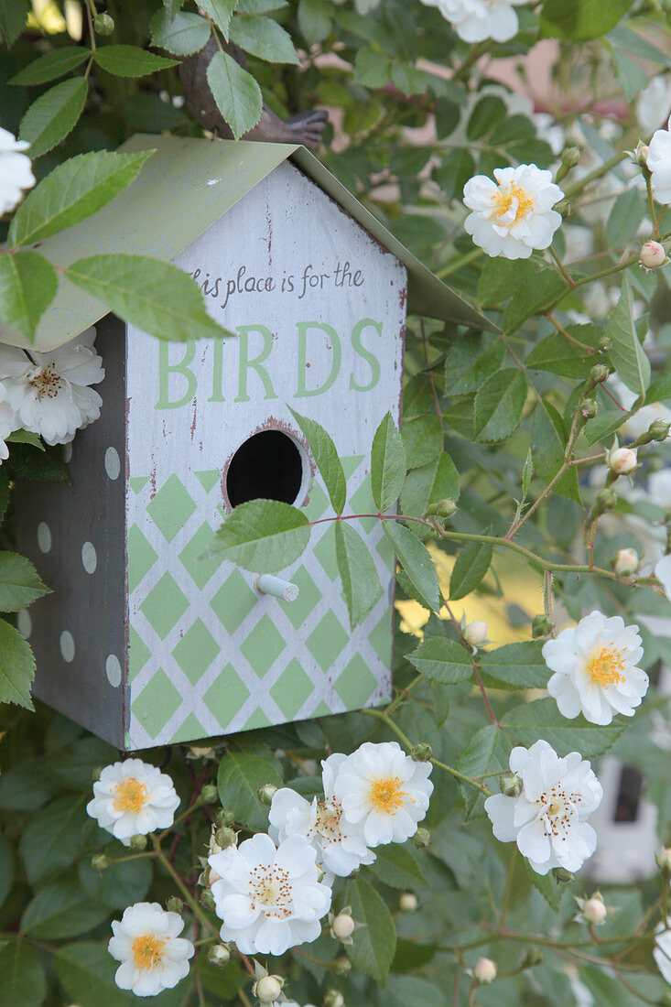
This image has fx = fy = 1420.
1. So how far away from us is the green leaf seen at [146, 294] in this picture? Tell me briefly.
14.8 inches.
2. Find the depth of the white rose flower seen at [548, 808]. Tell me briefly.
17.3 inches, roughly.
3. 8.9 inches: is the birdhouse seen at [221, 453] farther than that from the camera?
Yep
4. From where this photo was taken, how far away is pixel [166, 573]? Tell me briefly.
18.3 inches from the camera.
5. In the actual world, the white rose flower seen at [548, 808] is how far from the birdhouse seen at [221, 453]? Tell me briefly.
6.1 inches or so.
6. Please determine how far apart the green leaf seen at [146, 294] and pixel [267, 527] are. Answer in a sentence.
That's roughly 3.1 inches.
